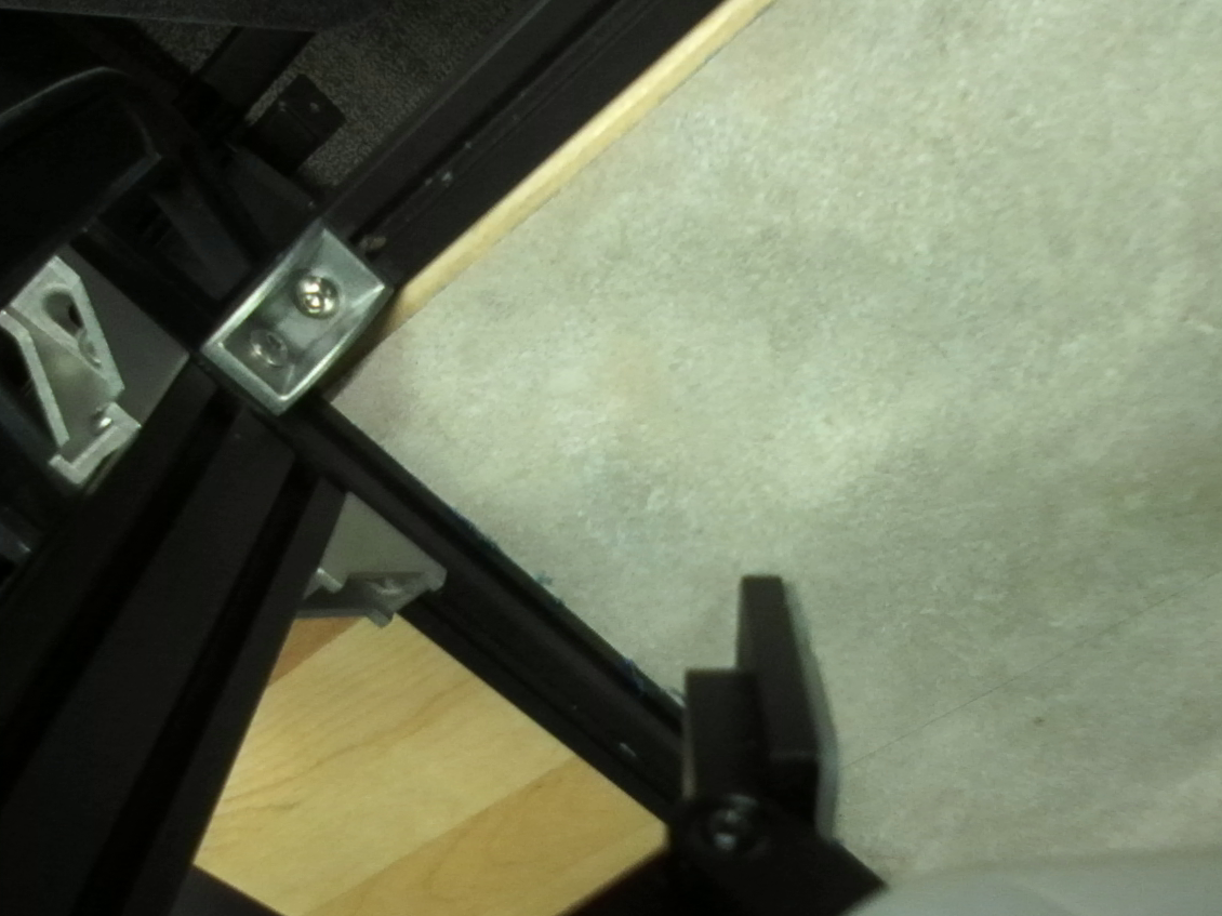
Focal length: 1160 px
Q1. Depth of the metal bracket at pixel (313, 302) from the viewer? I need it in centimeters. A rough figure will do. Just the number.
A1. 23

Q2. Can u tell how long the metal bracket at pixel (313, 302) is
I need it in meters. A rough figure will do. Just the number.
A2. 0.03

